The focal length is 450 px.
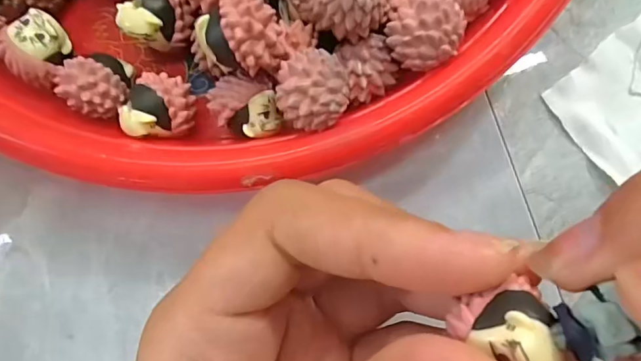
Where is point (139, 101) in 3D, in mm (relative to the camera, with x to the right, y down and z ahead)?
(-50, -22, 126)

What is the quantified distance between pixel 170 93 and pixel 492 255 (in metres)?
0.10

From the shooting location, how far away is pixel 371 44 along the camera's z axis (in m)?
0.12

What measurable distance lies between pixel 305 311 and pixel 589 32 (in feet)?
0.41

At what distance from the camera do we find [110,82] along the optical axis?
129 millimetres

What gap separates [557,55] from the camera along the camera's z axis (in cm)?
14.3

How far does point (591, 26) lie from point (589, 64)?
0.01 meters

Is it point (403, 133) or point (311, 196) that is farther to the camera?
point (403, 133)

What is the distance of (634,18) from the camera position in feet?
0.47

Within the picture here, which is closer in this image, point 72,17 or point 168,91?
point 168,91

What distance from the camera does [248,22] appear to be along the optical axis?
0.11m

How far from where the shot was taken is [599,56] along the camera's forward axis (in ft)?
0.47

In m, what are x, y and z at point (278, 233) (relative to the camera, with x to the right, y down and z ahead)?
(-0.008, 0.010, 0.084)

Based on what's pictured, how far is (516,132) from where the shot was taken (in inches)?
5.63

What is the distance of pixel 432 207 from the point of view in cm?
14.1

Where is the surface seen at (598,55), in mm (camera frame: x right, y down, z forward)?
(87, -39, 142)

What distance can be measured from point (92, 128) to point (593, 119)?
151 millimetres

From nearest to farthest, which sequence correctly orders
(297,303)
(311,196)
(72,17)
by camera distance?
(311,196) → (297,303) → (72,17)

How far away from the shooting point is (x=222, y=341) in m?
0.09

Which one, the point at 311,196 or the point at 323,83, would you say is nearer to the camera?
the point at 311,196

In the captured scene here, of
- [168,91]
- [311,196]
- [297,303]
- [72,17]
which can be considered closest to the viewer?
[311,196]

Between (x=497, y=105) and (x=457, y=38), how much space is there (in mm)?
37
